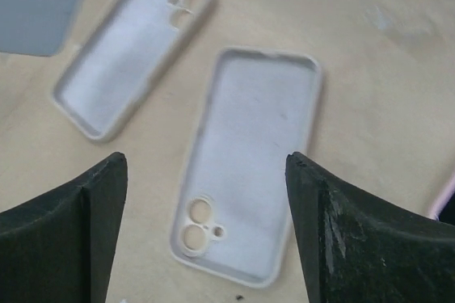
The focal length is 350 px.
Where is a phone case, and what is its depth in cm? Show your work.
Pixel: (230, 229)
Endpoints: (220, 275), (270, 52)
Size in the image = sqrt((270 - 220)^2 + (275 - 52)^2) = 229 px
Actual size: about 15.6 cm
Depth = focal length * actual size / size in the image = 350 * 15.6 / 229 = 23.8 cm
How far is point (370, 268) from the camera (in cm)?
7.2
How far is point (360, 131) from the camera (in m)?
0.221
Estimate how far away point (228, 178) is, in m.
0.240
